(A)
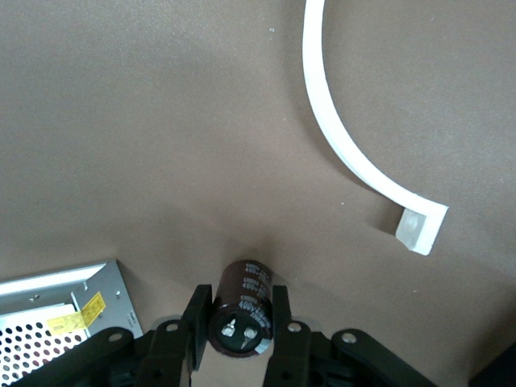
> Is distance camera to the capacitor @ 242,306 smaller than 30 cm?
Yes
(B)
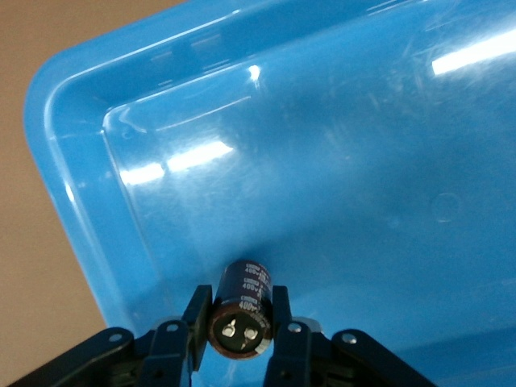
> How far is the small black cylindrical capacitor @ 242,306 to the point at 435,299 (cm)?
12.1 cm
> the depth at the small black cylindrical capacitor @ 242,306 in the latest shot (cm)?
13.6 cm
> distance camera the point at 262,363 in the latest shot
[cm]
19.9 cm
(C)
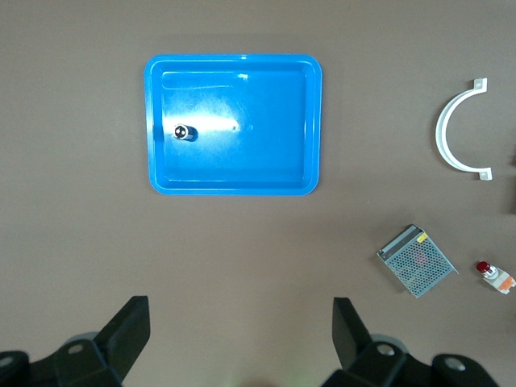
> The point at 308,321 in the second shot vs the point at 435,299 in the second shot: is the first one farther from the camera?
No
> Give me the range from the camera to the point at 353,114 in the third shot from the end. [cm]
15.4 cm
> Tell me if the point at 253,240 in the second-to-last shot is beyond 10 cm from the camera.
Yes
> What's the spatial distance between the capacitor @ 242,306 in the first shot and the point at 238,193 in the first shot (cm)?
6.1 cm
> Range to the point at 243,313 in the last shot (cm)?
69.3 cm
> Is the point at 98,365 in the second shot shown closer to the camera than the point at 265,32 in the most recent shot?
Yes
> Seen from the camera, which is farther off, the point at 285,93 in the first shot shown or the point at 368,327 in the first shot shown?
The point at 368,327 in the first shot shown
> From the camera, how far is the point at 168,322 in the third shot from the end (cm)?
12.0 cm
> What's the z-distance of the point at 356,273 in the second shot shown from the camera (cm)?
18.3 cm
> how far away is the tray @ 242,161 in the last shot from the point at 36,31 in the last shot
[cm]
46.8 cm
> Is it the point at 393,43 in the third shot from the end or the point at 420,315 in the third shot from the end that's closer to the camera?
The point at 393,43 in the third shot from the end
